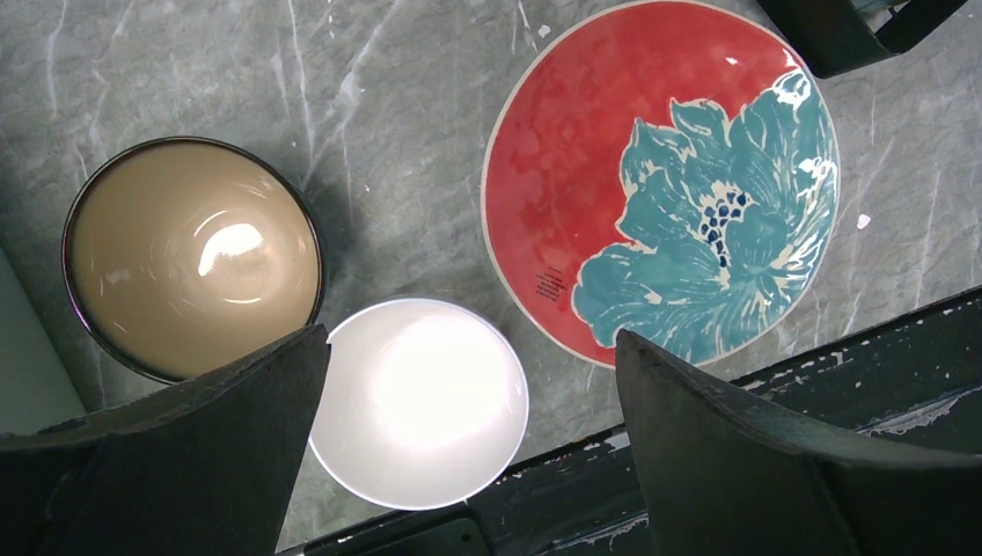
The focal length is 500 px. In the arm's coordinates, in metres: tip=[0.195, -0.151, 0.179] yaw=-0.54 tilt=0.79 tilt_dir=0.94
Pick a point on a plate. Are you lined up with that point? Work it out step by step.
Plate: at (659, 180)
Spot straight below the gripper: (456, 281)
Gap right in the image ≈ 0.123 m
Gap up in the image ≈ 0.065 m
Image right, in the arm's axes = (cos(yaw), sin(yaw)) = (cos(-0.54), sin(-0.54)) = (0.858, -0.514)
Image up, in the arm's axes = (-sin(yaw), cos(yaw)) = (0.514, 0.858)
Move = gap right × image right + gap up × image up = 0.123 × (0.858, -0.514) + 0.065 × (0.514, 0.858) = (0.139, -0.007) m
New position = tip + move = (0.195, -0.151) + (0.139, -0.007) = (0.334, -0.158) m
Length of the move = √(0.139² + (-0.007)²) = 0.139 m
Lined up (within 0.02 m)? 0.139 ≥ 0.02, so no
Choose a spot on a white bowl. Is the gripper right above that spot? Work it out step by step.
White bowl: at (420, 419)
Spot straight below the gripper: (456, 281)
Gap right in the image ≈ -0.022 m
Gap up in the image ≈ -0.084 m
Image right, in the arm's axes = (cos(yaw), sin(yaw)) = (cos(-0.54), sin(-0.54)) = (0.858, -0.514)
Image up, in the arm's axes = (-sin(yaw), cos(yaw)) = (0.514, 0.858)
Move = gap right × image right + gap up × image up = -0.022 × (0.858, -0.514) + (-0.084) × (0.514, 0.858) = (-0.062, -0.061) m
New position = tip + move = (0.195, -0.151) + (-0.062, -0.061) = (0.133, -0.212) m
Length of the move = √((-0.062)² + (-0.061)²) = 0.087 m
Lined up (within 0.02 m)? 0.087 ≥ 0.02, so no
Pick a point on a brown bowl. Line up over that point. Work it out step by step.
Brown bowl: at (192, 269)
Spot straight below the gripper: (456, 281)
Gap right in the image ≈ -0.152 m
Gap up in the image ≈ 0.008 m
Image right, in the arm's axes = (cos(yaw), sin(yaw)) = (cos(-0.54), sin(-0.54)) = (0.858, -0.514)
Image up, in the arm's axes = (-sin(yaw), cos(yaw)) = (0.514, 0.858)
Move = gap right × image right + gap up × image up = -0.152 × (0.858, -0.514) + 0.008 × (0.514, 0.858) = (-0.126, 0.085) m
New position = tip + move = (0.195, -0.151) + (-0.126, 0.085) = (0.069, -0.066) m
Length of the move = √((-0.126)² + 0.085²) = 0.152 m
Lined up already (within 0.02 m)? 0.152 ≥ 0.02, so no
